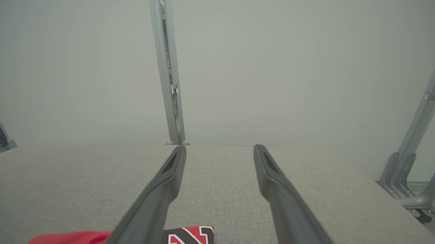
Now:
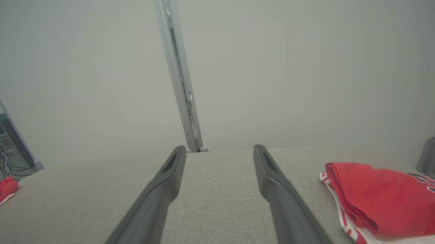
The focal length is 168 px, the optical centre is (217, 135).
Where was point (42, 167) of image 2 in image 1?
[15, 145]
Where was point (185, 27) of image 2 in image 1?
[177, 20]
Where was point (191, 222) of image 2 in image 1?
hidden
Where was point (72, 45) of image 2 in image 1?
[60, 24]
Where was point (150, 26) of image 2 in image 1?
[142, 15]
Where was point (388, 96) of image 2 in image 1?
[360, 110]
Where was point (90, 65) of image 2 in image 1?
[76, 46]
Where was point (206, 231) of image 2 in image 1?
[171, 216]
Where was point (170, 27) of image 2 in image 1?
[163, 18]
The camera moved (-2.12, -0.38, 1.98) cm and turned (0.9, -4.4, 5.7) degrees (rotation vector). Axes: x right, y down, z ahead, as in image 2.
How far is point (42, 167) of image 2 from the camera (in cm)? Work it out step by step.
In image 1: (15, 145)
Lens distortion: too large to triangulate
Depth ~ 95.7 cm
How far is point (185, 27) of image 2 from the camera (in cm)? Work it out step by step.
In image 1: (177, 20)
Lens distortion: small
Corrected for the turn = (177, 20) rotated by (-0.9, 4.4, -5.7) degrees = (180, 30)
Disparity in x = 180 - 185 = -5 px, too small to triangulate
Depth ~ 58.3 cm
